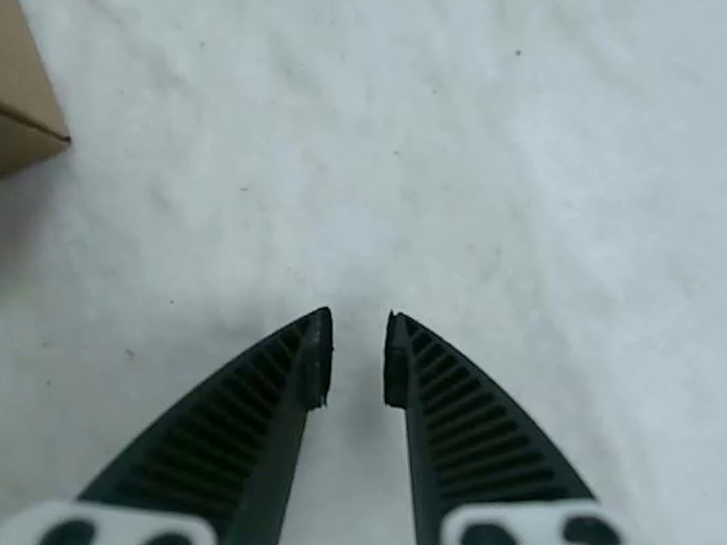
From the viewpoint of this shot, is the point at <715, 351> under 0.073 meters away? no
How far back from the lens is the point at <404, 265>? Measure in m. 0.152 meters
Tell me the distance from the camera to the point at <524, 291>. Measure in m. 0.149 meters
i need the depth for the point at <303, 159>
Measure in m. 0.156 meters
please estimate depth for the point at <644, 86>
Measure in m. 0.151 meters
